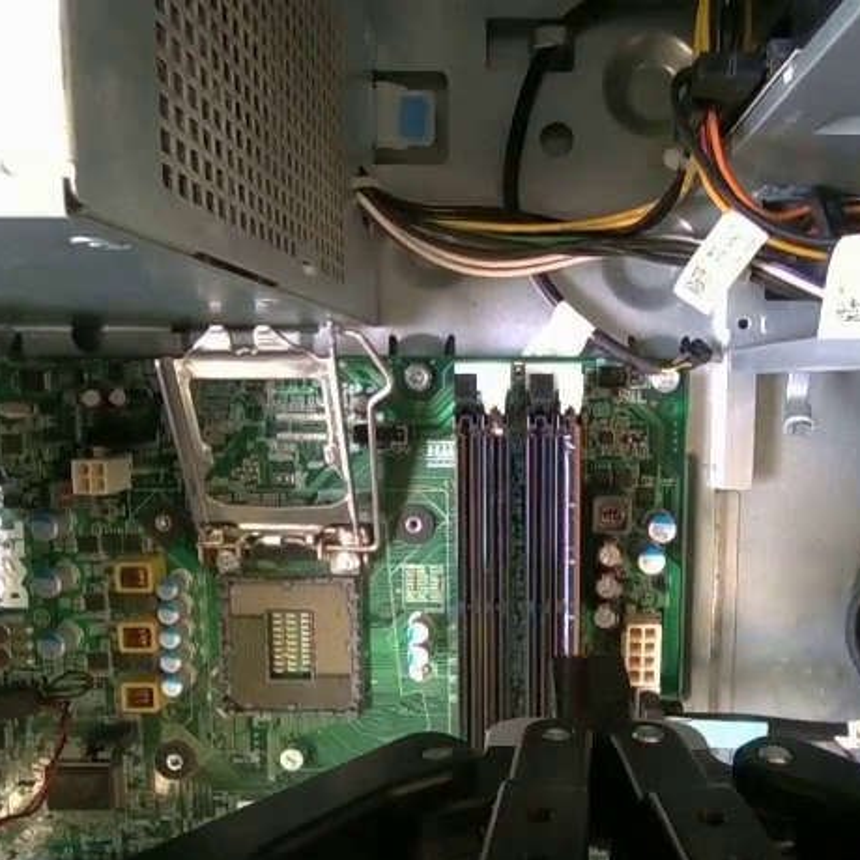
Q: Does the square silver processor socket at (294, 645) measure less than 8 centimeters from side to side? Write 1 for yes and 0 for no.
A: 1
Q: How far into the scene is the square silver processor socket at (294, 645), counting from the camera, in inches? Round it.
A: About 9 inches from the camera.
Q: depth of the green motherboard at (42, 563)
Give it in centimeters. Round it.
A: Roughly 22 centimeters from the viewpoint.
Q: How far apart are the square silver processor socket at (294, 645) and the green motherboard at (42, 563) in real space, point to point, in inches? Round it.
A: My estimate is 3 inches.
